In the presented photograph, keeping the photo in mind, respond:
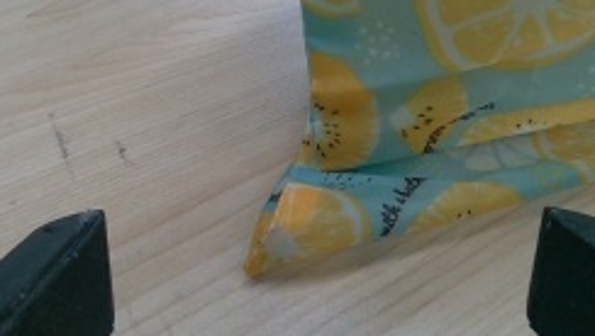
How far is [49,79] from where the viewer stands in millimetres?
237

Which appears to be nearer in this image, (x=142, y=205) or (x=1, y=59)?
(x=142, y=205)

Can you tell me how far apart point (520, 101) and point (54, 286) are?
16.0 centimetres

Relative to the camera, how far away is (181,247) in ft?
0.58

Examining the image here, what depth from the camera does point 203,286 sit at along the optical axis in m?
0.17

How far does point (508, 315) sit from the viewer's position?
0.16 meters

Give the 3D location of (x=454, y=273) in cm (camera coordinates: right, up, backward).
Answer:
(4.9, -3.4, -16.8)

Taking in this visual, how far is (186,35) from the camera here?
10.00 inches

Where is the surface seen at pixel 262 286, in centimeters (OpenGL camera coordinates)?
(-1.1, -3.8, -16.7)

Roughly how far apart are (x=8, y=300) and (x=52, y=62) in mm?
208

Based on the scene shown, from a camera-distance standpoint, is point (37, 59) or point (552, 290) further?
point (37, 59)

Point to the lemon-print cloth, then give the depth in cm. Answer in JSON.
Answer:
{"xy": [301, 234], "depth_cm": 15.7}

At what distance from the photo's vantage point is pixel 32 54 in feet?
0.82

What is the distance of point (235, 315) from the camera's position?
16.0cm

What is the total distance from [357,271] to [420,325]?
2.5 cm

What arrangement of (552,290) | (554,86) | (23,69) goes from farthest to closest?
(23,69)
(554,86)
(552,290)

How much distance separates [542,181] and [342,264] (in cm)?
7.2

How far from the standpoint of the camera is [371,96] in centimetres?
16.9
